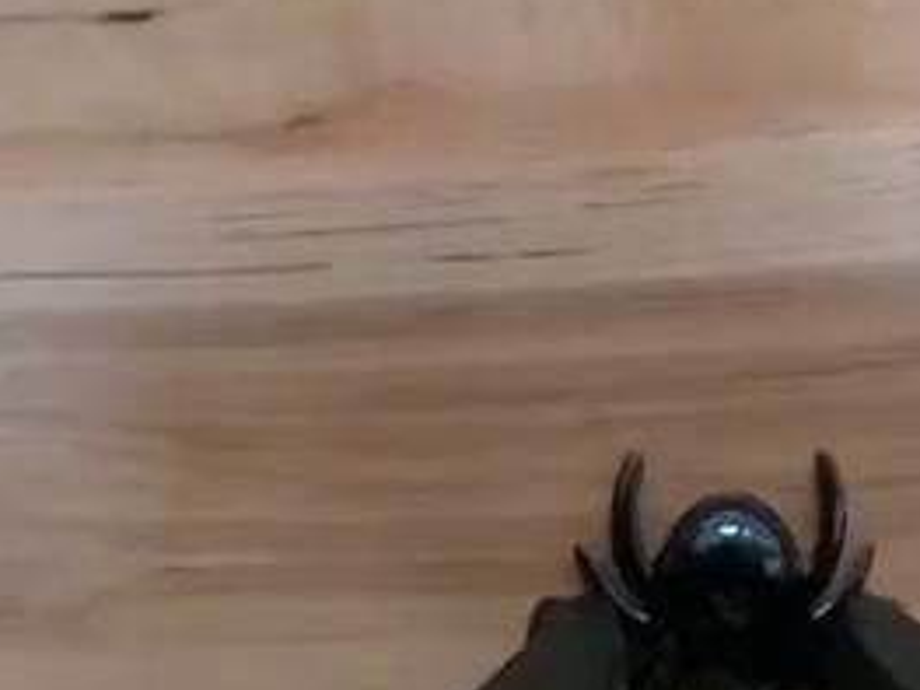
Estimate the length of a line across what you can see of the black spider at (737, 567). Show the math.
Real size ≈ 2.0 cm
Opposite edges: (620, 617), (849, 521)
Apparent size = sqrt((849 - 620)^2 + (617 - 521)^2) = 248 px
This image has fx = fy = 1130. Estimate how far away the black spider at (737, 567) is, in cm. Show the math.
Depth = focal length * real size / apparent size = 1130 * 2.0 / 248 = 9.1 cm
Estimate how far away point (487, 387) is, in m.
0.086
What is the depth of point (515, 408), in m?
0.087
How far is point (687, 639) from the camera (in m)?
0.091
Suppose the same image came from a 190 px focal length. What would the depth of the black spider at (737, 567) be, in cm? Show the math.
Depth = focal length * real size / apparent size = 190 * 2.0 / 248 = 1.5 cm
